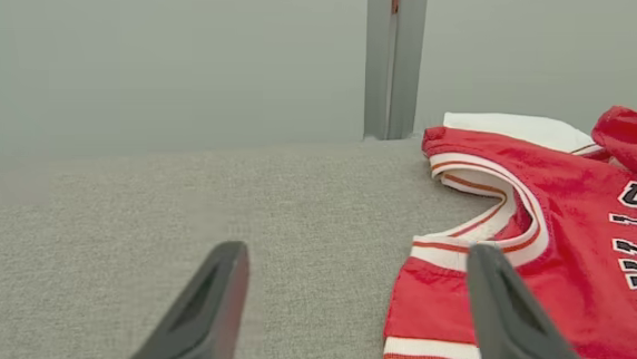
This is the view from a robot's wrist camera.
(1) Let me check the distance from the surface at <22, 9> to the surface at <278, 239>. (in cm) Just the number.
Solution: 53.4
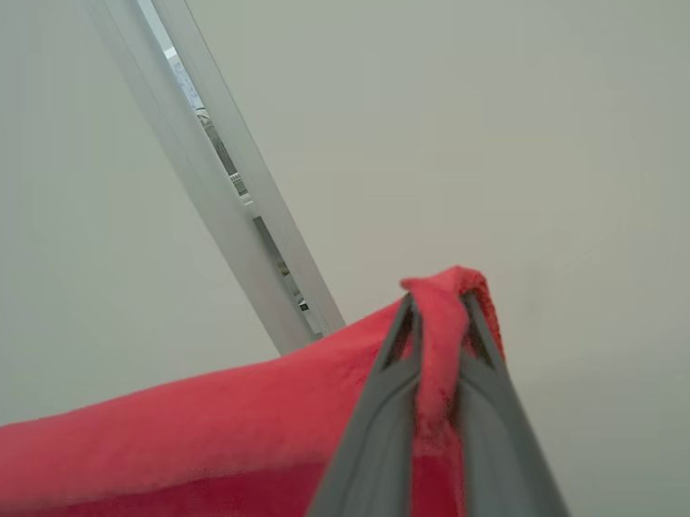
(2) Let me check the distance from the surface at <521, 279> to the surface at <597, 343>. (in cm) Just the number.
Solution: 9.7
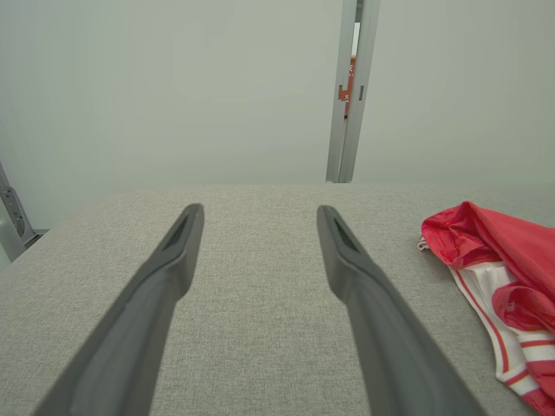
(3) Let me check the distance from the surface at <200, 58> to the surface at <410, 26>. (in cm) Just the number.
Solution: 49.3
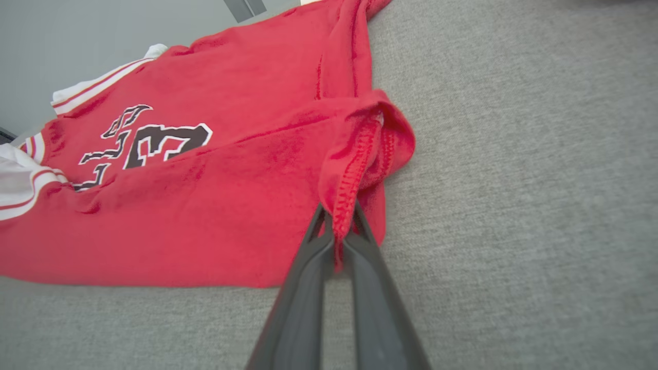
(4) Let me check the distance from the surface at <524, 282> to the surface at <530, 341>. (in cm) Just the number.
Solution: 1.9
